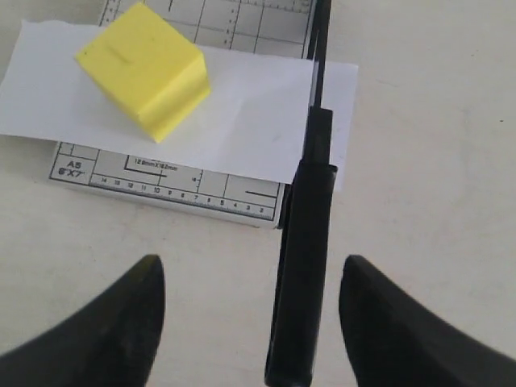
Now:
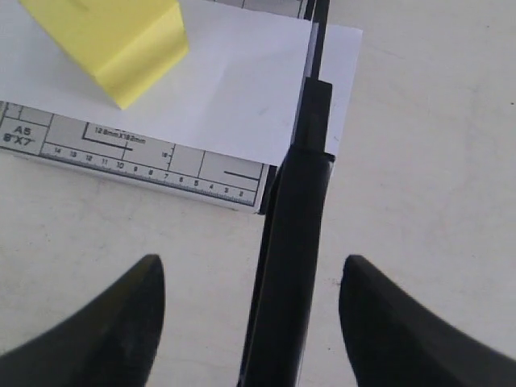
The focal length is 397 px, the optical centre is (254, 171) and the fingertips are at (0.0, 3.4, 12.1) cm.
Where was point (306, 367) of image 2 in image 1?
[323, 368]
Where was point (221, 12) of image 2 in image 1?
[237, 58]
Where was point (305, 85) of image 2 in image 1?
[310, 113]
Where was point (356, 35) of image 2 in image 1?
[353, 70]
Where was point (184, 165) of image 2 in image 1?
[211, 188]
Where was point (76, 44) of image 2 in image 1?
[122, 90]
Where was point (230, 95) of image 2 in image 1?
[247, 126]
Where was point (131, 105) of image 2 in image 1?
[164, 138]
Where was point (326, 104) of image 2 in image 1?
[328, 126]
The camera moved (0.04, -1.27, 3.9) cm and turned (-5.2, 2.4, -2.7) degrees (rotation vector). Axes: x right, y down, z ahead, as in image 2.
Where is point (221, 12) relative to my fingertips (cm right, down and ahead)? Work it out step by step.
In image 1: (237, 58)
Lens distortion: small
Without the rotation = (237, 58) rotated by (5.2, -2.4, 2.7) degrees = (226, 16)
Disparity in x = 226 - 221 = 5 px, too small to triangulate
Estimated depth ~ 27.8 cm
Right of the camera = (x - centre x) * depth / focal length = (221 - 254) * 27.8 / 397 = -2.3 cm
Down from the camera = (y - centre y) * depth / focal length = (12 - 171) * 27.8 / 397 = -11.1 cm
From the fingertips = (right, down, depth) - fingertips = (-2.3, -11.1, 27.8) - (0.0, 3.4, 12.1) = (-2.3, -14.5, 15.7) cm
Between the fingers? no
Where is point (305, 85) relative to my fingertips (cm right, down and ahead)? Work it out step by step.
In image 1: (310, 113)
Lens distortion: small
Without the rotation = (310, 113) rotated by (5.2, -2.4, 2.7) degrees = (297, 78)
Disparity in x = 297 - 305 = -8 px, too small to triangulate
Estimated depth ~ 19.8 cm
Right of the camera = (x - centre x) * depth / focal length = (305 - 254) * 19.8 / 397 = 2.5 cm
Down from the camera = (y - centre y) * depth / focal length = (85 - 171) * 19.8 / 397 = -4.3 cm
From the fingertips = (right, down, depth) - fingertips = (2.5, -4.3, 19.8) - (0.0, 3.4, 12.1) = (2.5, -7.7, 7.7) cm
Between the fingers? no
